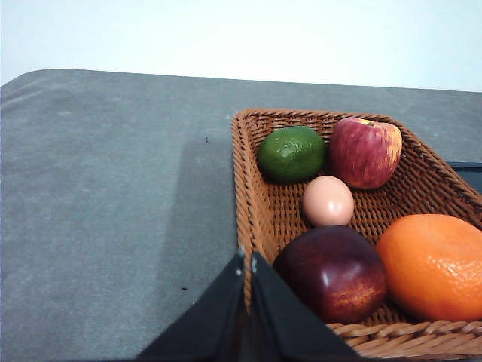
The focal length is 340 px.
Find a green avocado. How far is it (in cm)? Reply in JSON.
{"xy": [291, 154], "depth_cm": 33.7}
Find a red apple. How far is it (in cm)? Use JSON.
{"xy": [365, 151], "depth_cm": 33.0}
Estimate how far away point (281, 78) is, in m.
0.722
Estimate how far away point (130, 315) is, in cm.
23.4
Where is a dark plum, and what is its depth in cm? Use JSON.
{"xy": [333, 274], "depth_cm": 19.3}
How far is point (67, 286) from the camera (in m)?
0.249
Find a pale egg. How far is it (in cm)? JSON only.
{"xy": [329, 200], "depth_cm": 28.4}
